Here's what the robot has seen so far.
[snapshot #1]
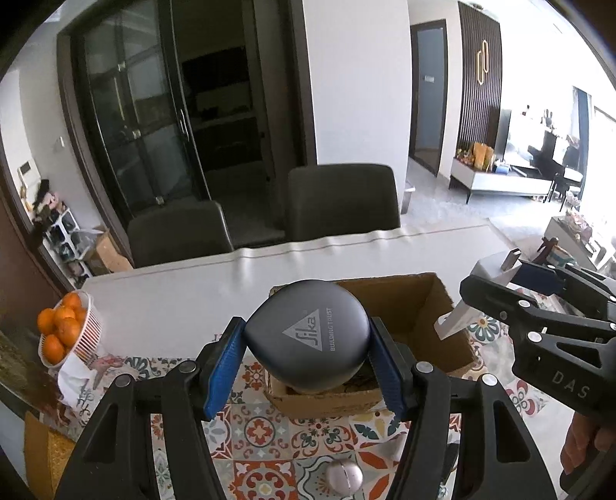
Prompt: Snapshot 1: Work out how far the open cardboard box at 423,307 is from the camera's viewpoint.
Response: 13.4 in

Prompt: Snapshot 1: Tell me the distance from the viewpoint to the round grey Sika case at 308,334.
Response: 3.9 in

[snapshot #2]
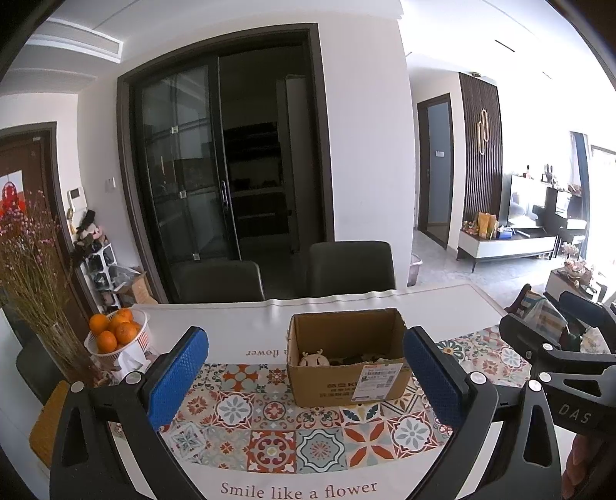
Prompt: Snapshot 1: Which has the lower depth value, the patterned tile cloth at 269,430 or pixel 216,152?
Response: the patterned tile cloth at 269,430

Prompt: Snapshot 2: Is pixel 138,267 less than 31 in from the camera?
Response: no

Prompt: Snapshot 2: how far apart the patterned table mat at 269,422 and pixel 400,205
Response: 62.0 in

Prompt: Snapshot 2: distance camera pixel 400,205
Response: 62.0 in

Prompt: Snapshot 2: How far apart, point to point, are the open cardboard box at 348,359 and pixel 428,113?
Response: 157.3 in

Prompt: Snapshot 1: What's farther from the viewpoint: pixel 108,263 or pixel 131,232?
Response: pixel 108,263

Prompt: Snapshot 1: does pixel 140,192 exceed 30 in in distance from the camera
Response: yes

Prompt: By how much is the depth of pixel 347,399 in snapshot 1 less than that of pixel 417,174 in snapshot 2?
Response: 125.1 in

